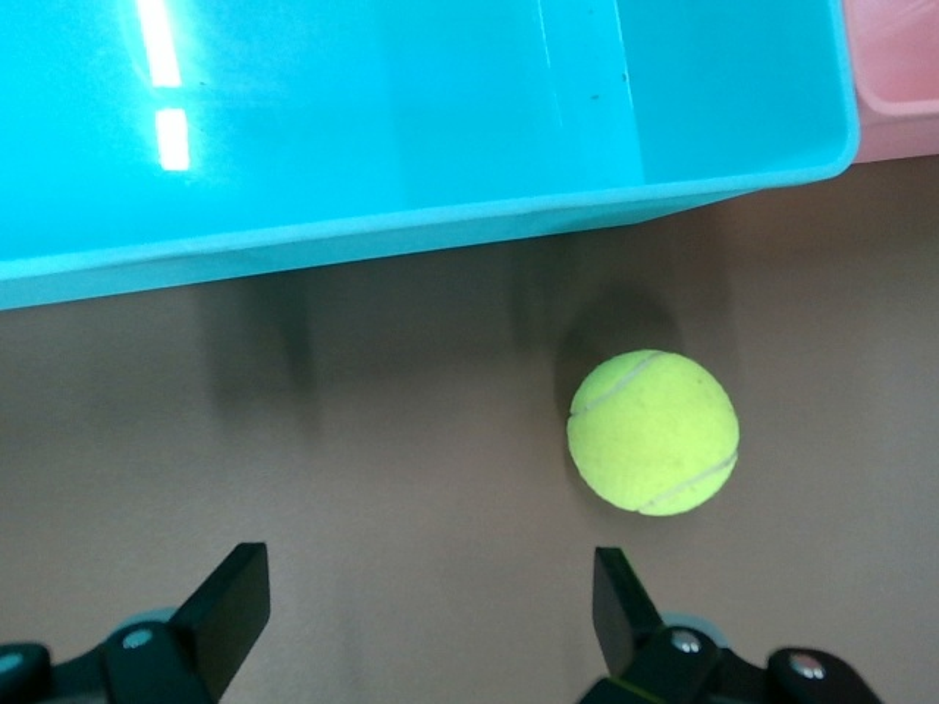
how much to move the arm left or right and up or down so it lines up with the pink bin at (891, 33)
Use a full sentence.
To point right at the pink bin at (891, 33), I need to shift 24 centimeters right and 22 centimeters up.
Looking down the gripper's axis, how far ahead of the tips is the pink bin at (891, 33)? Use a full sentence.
The along-axis distance from the fingertips to the pink bin at (891, 33) works out to 17 centimeters.
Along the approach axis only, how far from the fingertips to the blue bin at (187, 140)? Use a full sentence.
Along where the gripper points, the separation between its tips and the blue bin at (187, 140) is 8 centimeters.
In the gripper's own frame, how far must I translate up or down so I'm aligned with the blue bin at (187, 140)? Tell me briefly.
It's 14 centimeters up.
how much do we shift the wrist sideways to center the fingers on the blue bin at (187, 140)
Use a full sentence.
For the fingers to line up with the blue bin at (187, 140), the hand should shift 10 centimeters left.
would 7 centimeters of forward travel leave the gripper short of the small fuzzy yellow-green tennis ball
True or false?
false
